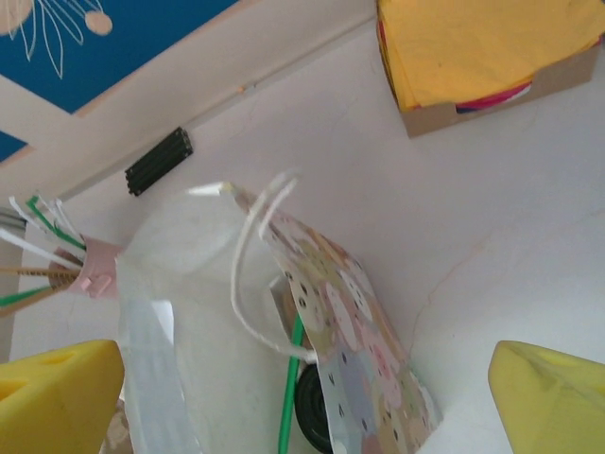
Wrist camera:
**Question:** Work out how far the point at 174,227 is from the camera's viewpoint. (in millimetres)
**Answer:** 294 mm or so.

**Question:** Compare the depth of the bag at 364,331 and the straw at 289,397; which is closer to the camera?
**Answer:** The bag, by the look of it.

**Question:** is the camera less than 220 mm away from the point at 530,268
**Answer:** No

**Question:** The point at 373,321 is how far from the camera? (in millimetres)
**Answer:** Looks like 323 mm.

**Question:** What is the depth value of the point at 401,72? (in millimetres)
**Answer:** It's about 469 mm away.

